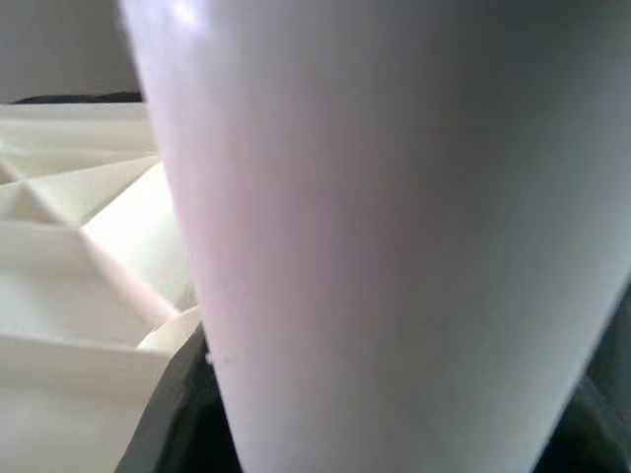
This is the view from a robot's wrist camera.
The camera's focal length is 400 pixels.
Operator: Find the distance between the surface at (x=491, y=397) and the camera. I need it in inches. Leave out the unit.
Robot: 2.4
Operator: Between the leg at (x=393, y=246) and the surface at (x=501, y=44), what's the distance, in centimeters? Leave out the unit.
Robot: 2.5
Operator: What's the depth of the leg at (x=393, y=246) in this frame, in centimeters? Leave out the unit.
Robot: 5.0
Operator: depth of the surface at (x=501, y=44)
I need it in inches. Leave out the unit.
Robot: 1.6
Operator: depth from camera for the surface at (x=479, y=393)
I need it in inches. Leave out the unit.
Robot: 2.4
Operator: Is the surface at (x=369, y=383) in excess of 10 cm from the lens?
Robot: No.
